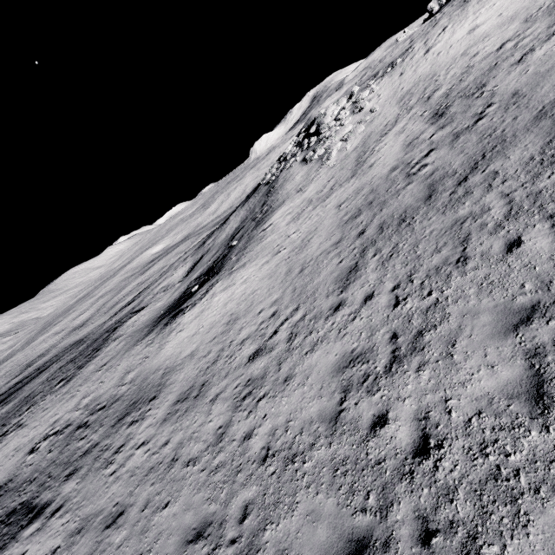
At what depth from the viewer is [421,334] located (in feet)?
24.0

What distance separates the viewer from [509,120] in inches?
437

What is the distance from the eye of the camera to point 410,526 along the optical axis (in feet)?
15.7

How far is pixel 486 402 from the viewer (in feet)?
17.7

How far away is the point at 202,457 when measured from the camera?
884 centimetres

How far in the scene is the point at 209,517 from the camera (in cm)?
714

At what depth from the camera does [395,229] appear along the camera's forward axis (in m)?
11.1

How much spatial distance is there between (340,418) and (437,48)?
2644cm

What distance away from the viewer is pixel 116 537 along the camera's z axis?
27.4 feet

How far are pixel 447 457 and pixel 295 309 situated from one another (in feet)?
24.0

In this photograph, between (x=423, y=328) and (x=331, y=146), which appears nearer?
(x=423, y=328)

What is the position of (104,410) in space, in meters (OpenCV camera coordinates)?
(-9.65, 7.42, 15.48)

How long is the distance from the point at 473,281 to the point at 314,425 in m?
5.74

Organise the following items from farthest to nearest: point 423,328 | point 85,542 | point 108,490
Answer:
point 108,490 > point 85,542 > point 423,328

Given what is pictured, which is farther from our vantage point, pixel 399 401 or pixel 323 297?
pixel 323 297

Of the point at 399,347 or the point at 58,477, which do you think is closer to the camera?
the point at 399,347

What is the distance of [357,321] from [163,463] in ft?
27.3

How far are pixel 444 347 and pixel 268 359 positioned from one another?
6038mm

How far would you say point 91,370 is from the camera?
74.2 ft

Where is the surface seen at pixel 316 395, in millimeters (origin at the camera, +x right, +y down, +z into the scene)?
(1135, 3379, 7980)

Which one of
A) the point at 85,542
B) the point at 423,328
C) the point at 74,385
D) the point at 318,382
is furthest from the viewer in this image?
the point at 74,385

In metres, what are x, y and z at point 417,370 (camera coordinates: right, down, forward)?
(3.38, 2.25, 6.69)

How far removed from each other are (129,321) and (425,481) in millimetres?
28781
